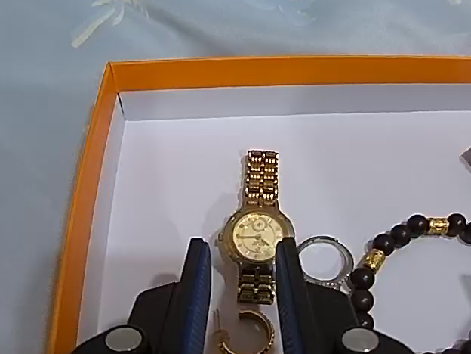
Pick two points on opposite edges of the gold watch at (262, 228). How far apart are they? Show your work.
True span ≈ 2.0 cm
Endpoints: (229, 219), (289, 237)
Span in pixels = √((289 − 229)² + (237 − 219)²) = 63 px
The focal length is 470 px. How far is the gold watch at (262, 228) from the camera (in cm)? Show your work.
Distance from the camera = focal length × true span / span in pixels = 470 × 2.0 / 63 = 14.9 cm
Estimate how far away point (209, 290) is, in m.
0.107
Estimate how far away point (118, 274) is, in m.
0.144
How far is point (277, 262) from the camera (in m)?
0.113
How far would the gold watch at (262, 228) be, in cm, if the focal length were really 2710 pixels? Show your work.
Distance from the camera = focal length × true span / span in pixels = 2710 × 2.0 / 63 = 86.0 cm
